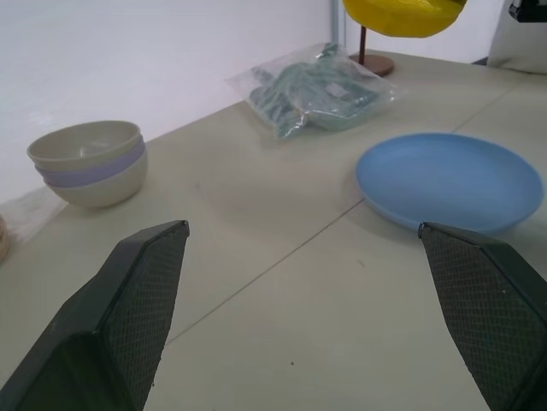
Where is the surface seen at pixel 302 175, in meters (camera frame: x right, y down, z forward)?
(0.040, -0.042, 0.471)

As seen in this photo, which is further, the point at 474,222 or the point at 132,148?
the point at 132,148

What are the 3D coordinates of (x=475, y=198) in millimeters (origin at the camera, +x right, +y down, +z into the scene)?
(226, -9, 374)

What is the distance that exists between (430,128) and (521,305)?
0.525 m

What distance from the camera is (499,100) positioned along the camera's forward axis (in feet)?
1.891

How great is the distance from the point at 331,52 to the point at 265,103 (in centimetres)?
18.6

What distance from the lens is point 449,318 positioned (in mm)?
88

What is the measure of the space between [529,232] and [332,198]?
20.5 cm

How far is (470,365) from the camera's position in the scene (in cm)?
7.8

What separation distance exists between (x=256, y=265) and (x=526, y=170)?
0.314 m

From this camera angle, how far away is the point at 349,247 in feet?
1.157

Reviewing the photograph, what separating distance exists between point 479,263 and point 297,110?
0.510m

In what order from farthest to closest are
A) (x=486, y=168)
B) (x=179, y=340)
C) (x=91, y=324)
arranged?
(x=486, y=168)
(x=179, y=340)
(x=91, y=324)

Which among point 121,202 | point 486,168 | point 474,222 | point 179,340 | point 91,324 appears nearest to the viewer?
point 91,324

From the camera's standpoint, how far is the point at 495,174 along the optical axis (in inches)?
15.53

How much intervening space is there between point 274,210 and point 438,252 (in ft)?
1.081

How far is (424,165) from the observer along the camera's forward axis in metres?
0.435

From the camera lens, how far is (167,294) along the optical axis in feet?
0.274

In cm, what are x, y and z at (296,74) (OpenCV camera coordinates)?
(4.1, -23.8, 60.9)

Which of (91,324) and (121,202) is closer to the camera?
(91,324)

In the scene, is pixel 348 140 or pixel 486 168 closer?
pixel 486 168

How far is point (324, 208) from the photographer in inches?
16.02

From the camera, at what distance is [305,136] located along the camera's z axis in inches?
22.15
